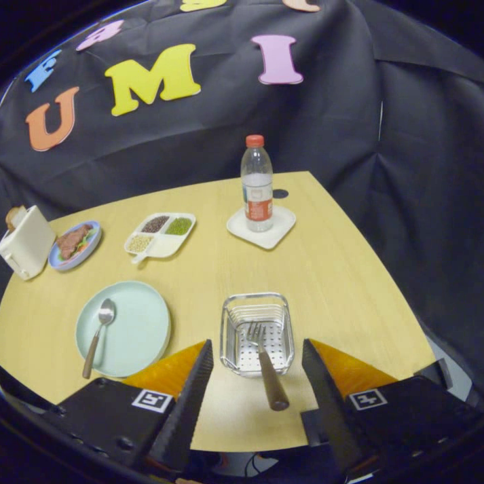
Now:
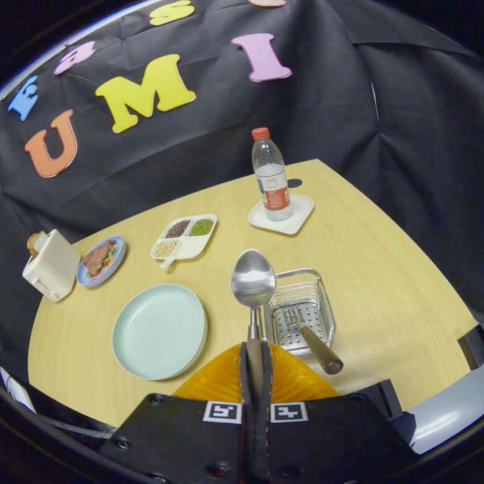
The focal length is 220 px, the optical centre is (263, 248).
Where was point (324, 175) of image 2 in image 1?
[311, 190]
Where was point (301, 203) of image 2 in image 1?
[282, 216]
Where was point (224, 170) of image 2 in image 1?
[212, 169]
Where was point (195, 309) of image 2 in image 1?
[160, 312]
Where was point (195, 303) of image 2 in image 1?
[161, 305]
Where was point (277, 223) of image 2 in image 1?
[256, 235]
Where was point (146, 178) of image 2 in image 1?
[134, 165]
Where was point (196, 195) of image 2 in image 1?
[179, 190]
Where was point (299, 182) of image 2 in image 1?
[285, 193]
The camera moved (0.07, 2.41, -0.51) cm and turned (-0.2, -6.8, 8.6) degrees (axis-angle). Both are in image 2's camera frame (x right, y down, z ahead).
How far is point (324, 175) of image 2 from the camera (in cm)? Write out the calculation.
In image 1: (311, 190)
Lens distortion: too large to triangulate
Estimated depth ≈ 63.1 cm
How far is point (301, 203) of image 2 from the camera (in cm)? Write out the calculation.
In image 1: (282, 216)
Lens distortion: too large to triangulate
Estimated depth ≈ 50.7 cm
